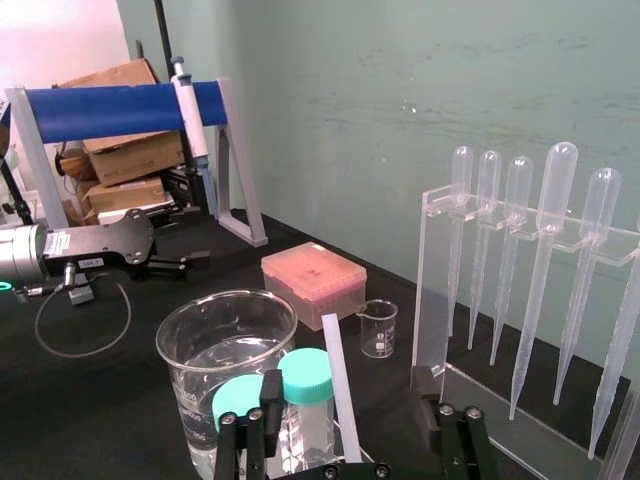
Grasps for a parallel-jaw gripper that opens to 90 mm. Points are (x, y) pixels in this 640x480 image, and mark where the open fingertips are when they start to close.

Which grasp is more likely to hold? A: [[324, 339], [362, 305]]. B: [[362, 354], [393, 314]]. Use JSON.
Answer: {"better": "B", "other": "misses"}

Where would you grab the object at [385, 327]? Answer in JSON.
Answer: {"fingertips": [[347, 331], [406, 333]]}

